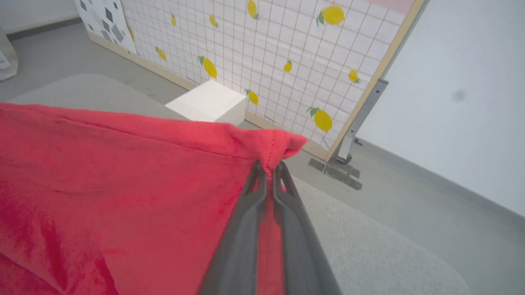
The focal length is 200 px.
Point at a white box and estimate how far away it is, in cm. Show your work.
Position in the image: (210, 103)
Edges: (177, 97), (245, 105)
Size in the image = √((245 − 177)² + (105 − 97)²) = 68 px
Physical size ≈ 30.9 cm
Distance = focal length × physical size / size in the image = 200 × 30.9 / 68 = 90.9 cm
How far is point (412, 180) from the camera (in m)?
0.955
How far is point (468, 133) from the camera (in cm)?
75.4
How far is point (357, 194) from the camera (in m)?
0.864
